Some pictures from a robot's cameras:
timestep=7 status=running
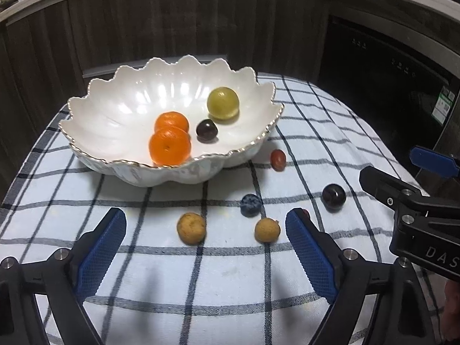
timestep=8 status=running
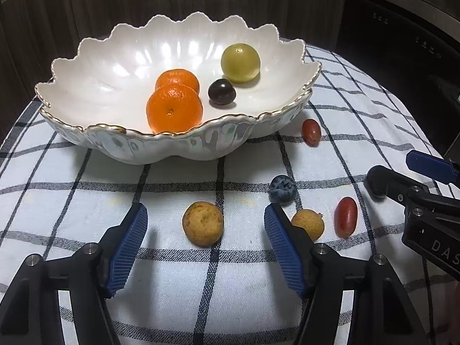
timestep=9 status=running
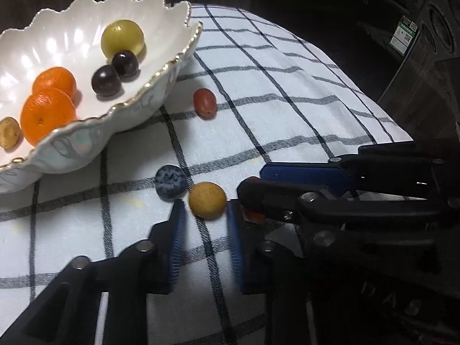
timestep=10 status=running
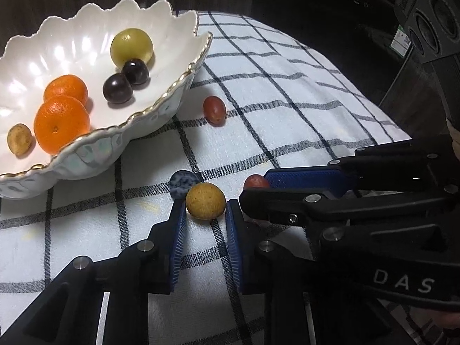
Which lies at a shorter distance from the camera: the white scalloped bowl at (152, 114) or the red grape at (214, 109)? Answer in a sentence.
Between the red grape at (214, 109) and the white scalloped bowl at (152, 114), the nearer to the camera turns out to be the white scalloped bowl.
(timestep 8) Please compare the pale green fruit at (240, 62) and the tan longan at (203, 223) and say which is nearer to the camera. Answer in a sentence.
Out of the pale green fruit at (240, 62) and the tan longan at (203, 223), closest to the camera is the tan longan.
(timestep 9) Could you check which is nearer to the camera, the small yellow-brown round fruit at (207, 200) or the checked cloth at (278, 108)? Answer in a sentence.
From the camera's viewpoint, the closer of the small yellow-brown round fruit at (207, 200) and the checked cloth at (278, 108) is the small yellow-brown round fruit.
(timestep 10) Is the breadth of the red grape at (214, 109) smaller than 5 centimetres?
Yep
